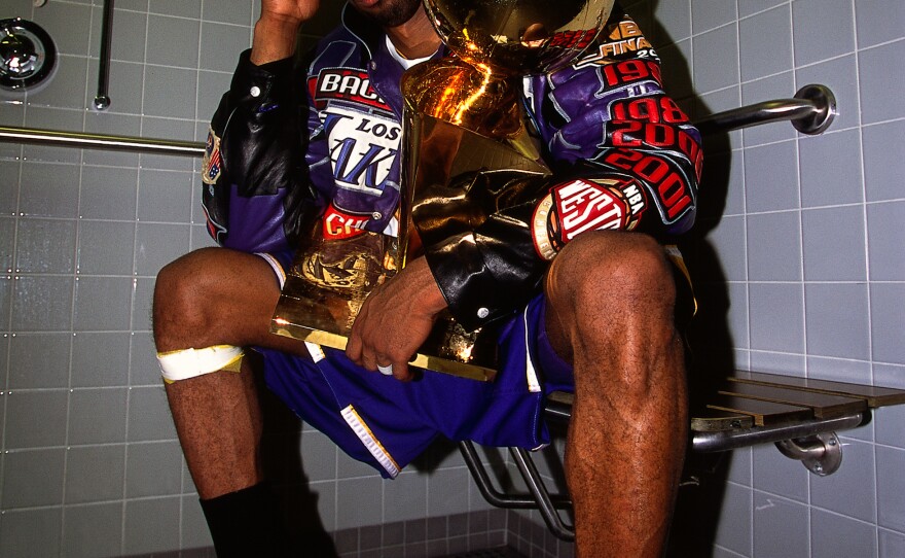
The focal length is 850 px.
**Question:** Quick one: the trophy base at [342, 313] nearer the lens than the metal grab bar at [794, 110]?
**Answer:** Yep.

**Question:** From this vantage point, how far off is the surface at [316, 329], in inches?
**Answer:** 44.3 inches.

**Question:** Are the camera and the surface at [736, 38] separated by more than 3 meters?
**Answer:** Nope.

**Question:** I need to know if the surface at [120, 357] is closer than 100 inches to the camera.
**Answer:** Yep.

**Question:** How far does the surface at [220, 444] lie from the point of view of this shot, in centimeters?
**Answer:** Somewhere near 120.4 centimeters.

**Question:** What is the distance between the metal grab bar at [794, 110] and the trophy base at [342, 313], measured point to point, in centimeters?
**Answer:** It's about 80.8 centimeters.

